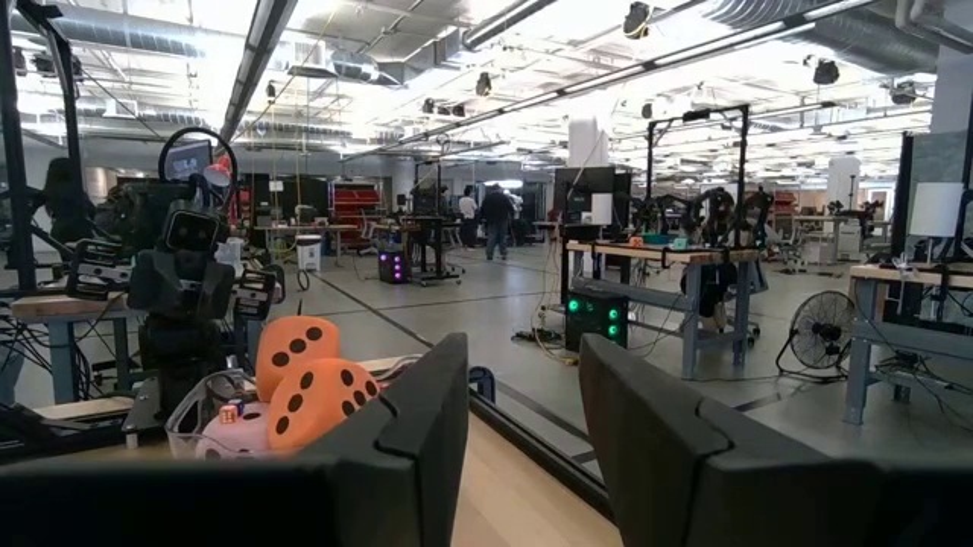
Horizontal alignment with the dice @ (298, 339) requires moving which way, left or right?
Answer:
Left.
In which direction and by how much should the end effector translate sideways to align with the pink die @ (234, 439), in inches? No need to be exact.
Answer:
Left by 9 inches.
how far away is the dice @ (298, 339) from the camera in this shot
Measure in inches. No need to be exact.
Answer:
20 inches.
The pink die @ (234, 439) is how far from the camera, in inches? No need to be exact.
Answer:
18 inches.
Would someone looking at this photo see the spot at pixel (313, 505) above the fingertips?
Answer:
No.
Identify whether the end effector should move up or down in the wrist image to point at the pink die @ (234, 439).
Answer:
Down.
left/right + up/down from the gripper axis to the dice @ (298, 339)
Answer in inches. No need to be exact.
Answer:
Left by 8 inches; down by 7 inches.
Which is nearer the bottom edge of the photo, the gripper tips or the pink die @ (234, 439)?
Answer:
The pink die @ (234, 439).
